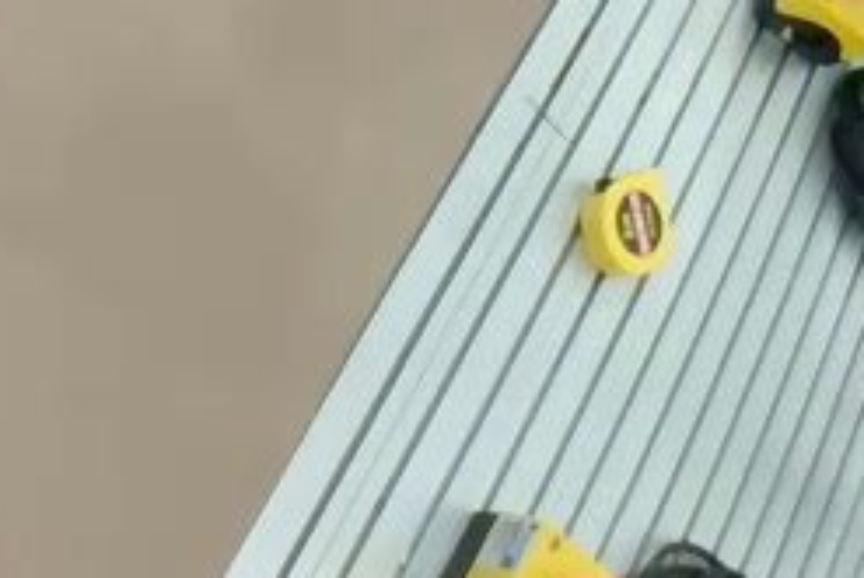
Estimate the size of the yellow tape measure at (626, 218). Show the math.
Physical size ≈ 6.0 cm
Opposite edges: (626, 173), (626, 274)
Apparent size = 274 − 173 = 101 px
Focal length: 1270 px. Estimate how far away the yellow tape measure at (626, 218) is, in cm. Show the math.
Distance from the camera = focal length × physical size ÷ apparent size = 1270 × 6.0 ÷ 101 = 75.4 cm
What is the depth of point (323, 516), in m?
0.630
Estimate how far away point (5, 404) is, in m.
0.390
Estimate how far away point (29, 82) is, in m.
0.399
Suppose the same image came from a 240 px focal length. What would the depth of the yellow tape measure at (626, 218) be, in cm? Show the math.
Distance from the camera = focal length × physical size ÷ apparent size = 240 × 6.0 ÷ 101 = 14.3 cm
